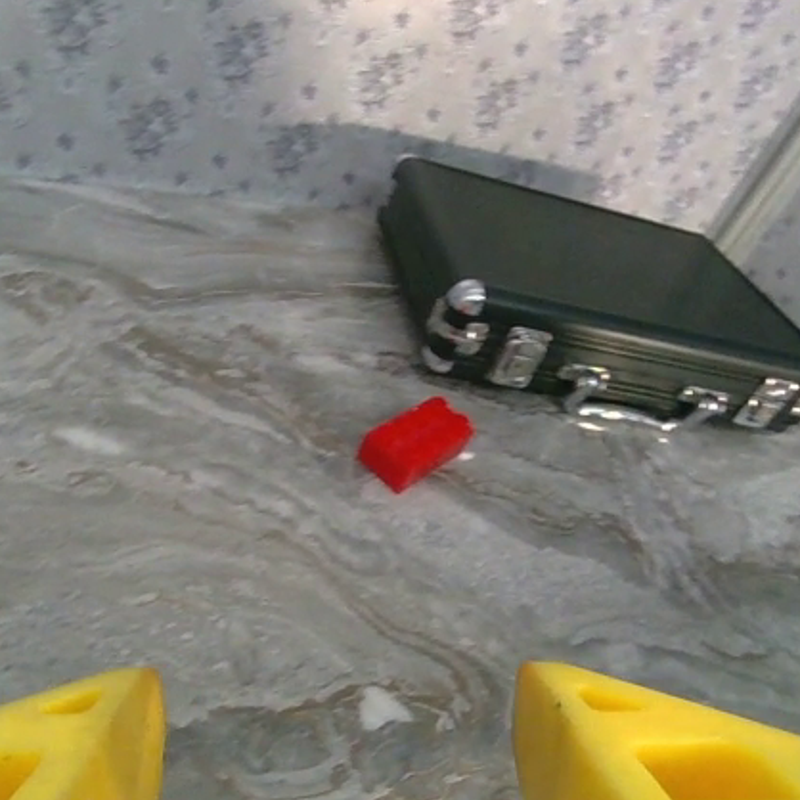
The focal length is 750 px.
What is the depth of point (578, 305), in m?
0.465
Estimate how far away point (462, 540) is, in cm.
38.2
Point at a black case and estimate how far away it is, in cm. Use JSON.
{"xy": [534, 289], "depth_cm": 46.0}
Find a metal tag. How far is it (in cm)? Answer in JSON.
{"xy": [527, 345], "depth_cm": 45.1}
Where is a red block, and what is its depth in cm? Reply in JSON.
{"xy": [420, 441], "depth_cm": 39.9}
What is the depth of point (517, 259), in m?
0.487
